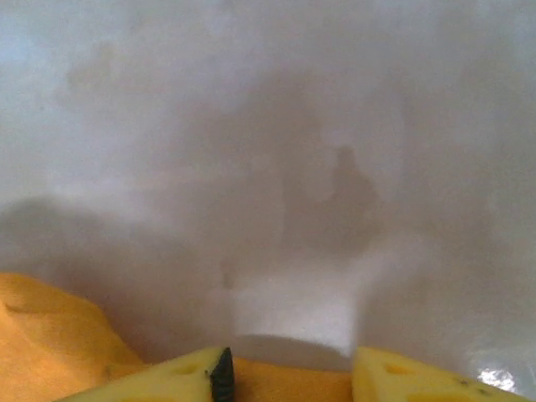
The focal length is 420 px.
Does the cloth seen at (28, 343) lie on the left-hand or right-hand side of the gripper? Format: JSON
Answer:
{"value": "left"}
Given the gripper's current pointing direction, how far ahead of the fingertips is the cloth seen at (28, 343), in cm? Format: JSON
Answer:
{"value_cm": 0.9}
